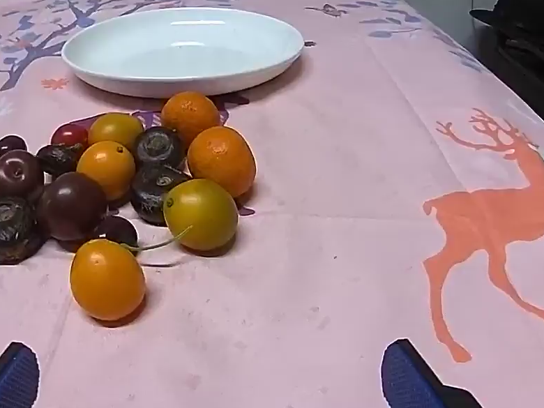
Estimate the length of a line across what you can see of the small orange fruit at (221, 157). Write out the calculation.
True span ≈ 4.3 cm
Endpoints: (192, 142), (255, 174)
Apparent span = √((255 − 192)² + (174 − 142)²) = 71 px
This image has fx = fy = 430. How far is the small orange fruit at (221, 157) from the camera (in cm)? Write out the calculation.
Depth = focal length × true span / apparent span = 430 × 4.3 / 71 = 26.0 cm
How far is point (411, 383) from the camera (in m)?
0.09
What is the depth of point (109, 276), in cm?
18.9
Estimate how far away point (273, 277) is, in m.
0.22
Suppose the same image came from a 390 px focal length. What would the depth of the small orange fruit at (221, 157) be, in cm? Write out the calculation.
Depth = focal length × true span / apparent span = 390 × 4.3 / 71 = 23.6 cm
